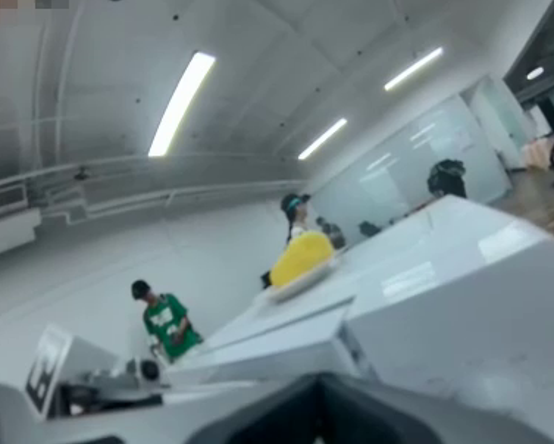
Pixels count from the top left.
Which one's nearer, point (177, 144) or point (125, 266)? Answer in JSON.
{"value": "point (125, 266)"}

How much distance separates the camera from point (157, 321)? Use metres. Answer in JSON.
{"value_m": 2.05}

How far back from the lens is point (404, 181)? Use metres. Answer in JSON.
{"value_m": 4.13}

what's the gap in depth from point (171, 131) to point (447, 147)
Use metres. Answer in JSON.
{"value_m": 1.42}

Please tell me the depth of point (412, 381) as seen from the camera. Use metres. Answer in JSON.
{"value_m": 0.08}

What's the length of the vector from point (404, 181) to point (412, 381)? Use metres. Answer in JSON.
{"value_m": 4.88}

